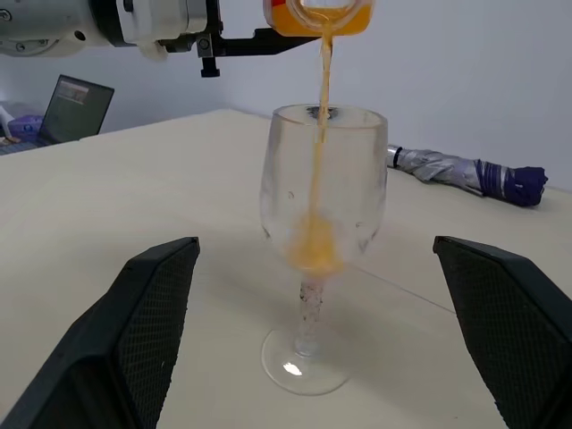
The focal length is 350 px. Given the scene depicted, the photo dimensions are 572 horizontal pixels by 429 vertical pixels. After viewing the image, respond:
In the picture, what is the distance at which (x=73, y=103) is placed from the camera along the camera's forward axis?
3.554 ft

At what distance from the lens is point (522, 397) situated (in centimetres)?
6.6

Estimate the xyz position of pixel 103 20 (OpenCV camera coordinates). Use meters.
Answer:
(-0.115, -0.124, 0.222)

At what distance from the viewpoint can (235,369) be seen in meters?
0.25

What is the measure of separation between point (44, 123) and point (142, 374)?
1367 millimetres

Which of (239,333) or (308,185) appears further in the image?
(239,333)

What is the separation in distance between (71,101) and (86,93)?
0.08 meters

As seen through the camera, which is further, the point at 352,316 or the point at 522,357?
the point at 352,316

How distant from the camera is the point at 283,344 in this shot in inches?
10.55

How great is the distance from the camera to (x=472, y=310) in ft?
0.28

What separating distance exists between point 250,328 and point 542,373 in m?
0.24

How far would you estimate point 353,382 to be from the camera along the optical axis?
241 millimetres

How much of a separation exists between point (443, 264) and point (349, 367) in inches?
7.11

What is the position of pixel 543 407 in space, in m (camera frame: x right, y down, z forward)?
(0.045, 0.034, 0.061)

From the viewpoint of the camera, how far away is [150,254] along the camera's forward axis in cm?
8.2

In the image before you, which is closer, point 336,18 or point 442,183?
point 336,18

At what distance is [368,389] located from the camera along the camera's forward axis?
0.24m

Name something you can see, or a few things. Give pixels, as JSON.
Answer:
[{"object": "clear wine glass", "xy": [324, 189]}]
